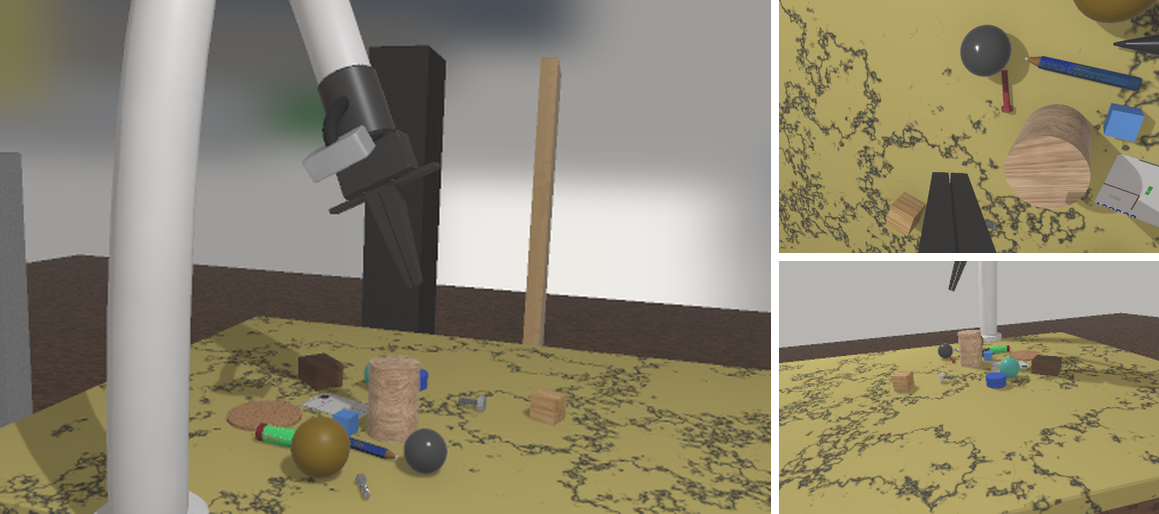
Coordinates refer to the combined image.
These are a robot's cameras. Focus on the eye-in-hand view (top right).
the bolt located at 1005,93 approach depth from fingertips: 15.9 cm
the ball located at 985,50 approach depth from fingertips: 13.6 cm
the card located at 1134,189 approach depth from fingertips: 11.1 cm
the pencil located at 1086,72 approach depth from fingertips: 13.3 cm
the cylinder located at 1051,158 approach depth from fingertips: 7.0 cm
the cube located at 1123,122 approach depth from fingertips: 10.7 cm
